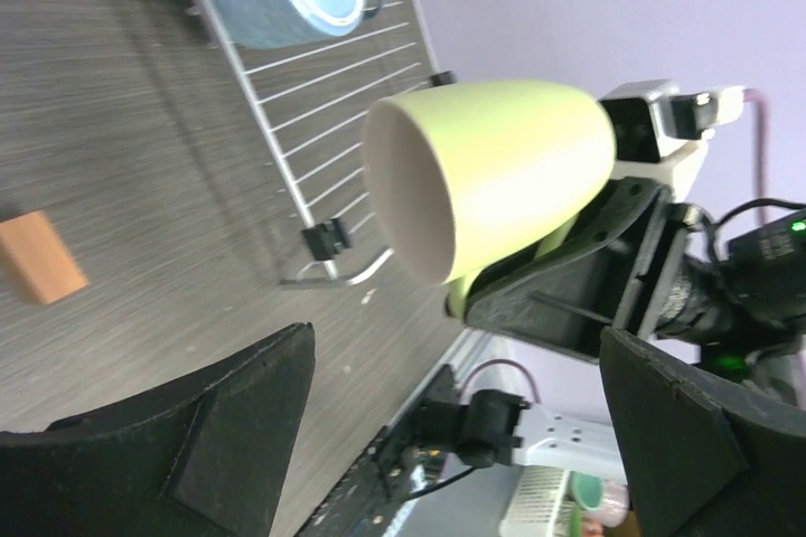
the light blue cup near (x=266, y=22) left-right relation to gripper ... left
measured fingertip distance to the rectangular wooden block near (x=26, y=243) ... 27.2 centimeters
range to the light blue cup near (x=266, y=22) ... 34.0 centimeters
